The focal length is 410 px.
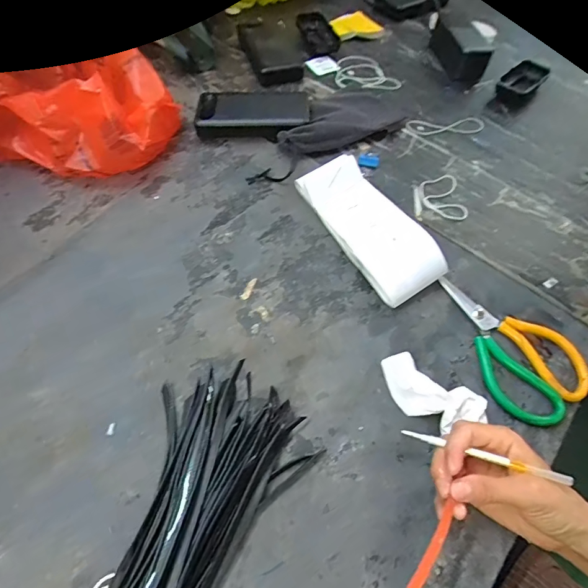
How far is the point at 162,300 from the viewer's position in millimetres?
455

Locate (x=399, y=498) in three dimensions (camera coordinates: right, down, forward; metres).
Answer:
(0.092, 0.180, 0.365)

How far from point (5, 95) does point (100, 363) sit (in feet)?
1.167

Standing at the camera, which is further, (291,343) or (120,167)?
(120,167)

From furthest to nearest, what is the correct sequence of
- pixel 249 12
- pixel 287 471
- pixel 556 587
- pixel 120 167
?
pixel 249 12 → pixel 120 167 → pixel 556 587 → pixel 287 471

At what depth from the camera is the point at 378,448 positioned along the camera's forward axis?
38.5 cm

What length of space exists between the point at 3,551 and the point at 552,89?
1.056 metres

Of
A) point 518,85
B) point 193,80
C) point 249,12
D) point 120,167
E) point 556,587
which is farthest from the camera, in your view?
point 249,12

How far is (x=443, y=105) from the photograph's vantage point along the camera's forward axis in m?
0.657

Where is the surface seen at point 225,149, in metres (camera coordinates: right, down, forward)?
(-0.096, -0.202, 0.578)

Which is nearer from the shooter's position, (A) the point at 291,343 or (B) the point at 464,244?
(A) the point at 291,343

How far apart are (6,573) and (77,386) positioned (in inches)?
5.96

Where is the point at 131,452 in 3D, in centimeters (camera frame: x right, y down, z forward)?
(-14.7, 14.3, 37.5)

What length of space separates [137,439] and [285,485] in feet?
0.465

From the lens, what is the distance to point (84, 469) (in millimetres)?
366

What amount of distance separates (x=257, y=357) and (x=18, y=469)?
231 mm

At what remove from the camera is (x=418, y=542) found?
348mm

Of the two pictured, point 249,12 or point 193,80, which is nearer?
point 193,80

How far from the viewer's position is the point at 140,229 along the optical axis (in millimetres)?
510

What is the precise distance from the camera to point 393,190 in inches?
21.60

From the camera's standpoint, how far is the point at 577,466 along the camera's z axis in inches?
51.40

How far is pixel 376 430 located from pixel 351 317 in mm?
121

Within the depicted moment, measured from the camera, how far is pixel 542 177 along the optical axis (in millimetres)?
574
